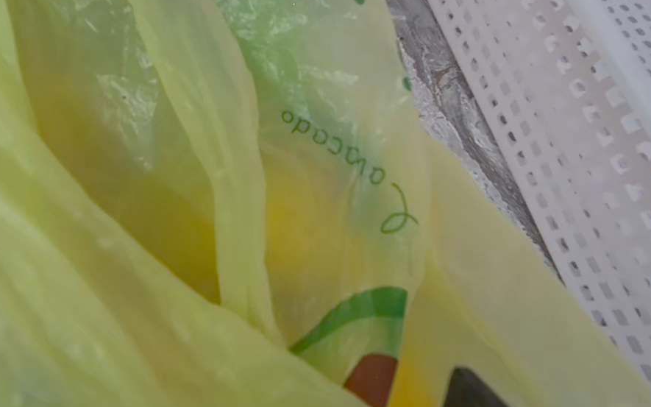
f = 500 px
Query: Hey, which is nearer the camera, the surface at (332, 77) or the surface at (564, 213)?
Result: Out of the surface at (332, 77) and the surface at (564, 213), closest to the camera is the surface at (332, 77).
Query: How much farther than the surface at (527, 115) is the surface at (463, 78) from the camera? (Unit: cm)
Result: The depth gap between the surface at (527, 115) and the farther surface at (463, 78) is 4.6 cm.
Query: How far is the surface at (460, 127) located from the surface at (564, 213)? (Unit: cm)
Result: The segment joining the surface at (460, 127) and the surface at (564, 213) has a length of 6.4 cm.
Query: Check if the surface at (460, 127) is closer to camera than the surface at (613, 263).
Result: no
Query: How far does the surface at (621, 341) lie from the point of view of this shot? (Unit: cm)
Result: The camera sees the surface at (621, 341) at a depth of 25.7 cm.
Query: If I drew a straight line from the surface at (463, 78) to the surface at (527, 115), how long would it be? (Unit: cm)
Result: Between the surface at (463, 78) and the surface at (527, 115), the distance is 5.7 cm.
